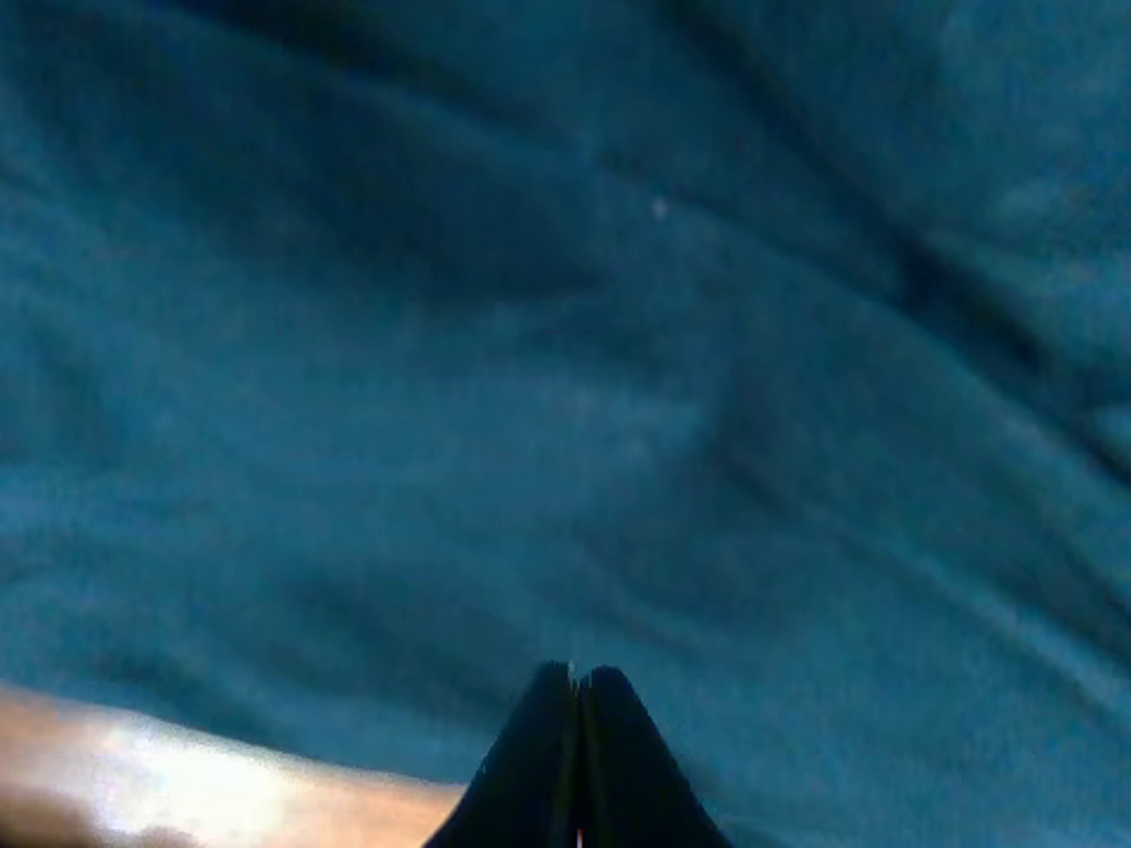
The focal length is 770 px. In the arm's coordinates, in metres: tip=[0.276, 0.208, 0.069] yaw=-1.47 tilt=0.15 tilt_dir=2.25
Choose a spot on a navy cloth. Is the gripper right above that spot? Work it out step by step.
Navy cloth: at (722, 345)
Where the gripper would land: (626, 409)
Offset right in the picture ≈ 0.019 m
Offset up in the picture ≈ 0.015 m
Picture right, in the arm's axes = (cos(yaw), sin(yaw)) = (cos(-1.47), sin(-1.47)) = (0.101, -0.995)
Picture up, in the arm's axes = (-sin(yaw), cos(yaw)) = (0.995, 0.101)
Move = offset right × picture right + offset up × picture up = 0.019 × (0.101, -0.995) + 0.015 × (0.995, 0.101) = (0.017, -0.017) m
New position = tip + move = (0.276, 0.208) + (0.017, -0.017) = (0.293, 0.191) m
Length of the move = √(0.017² + (-0.017)²) = 0.024 m
Lined up (within 0.02 m)? 0.024 ≥ 0.02, so no
